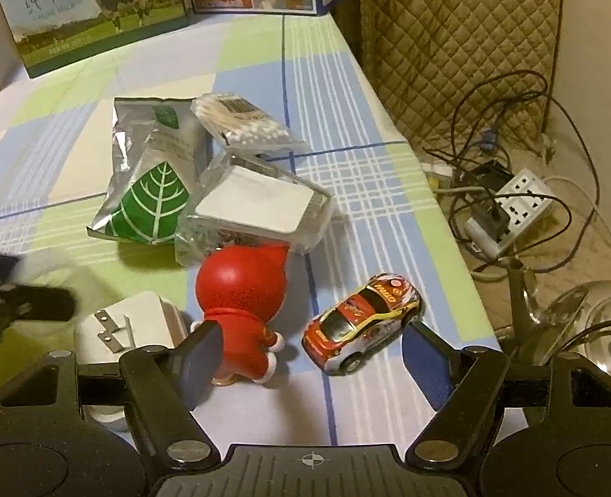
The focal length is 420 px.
The camera sees the point at (77,5) at a depth of 46.2cm.
In this image, the depth of the point at (317,157) is roughly 31.7cm.
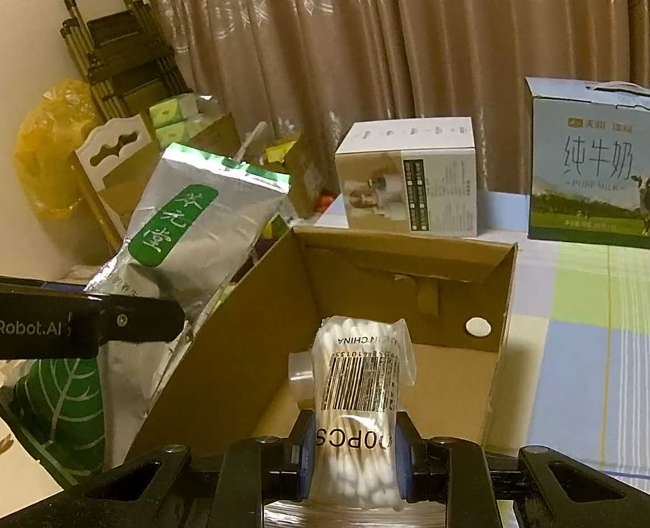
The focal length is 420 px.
The camera sees the point at (624,335) at a depth of 35.7cm.
In this image, the depth of the point at (352,91) is roughly 149.6cm.
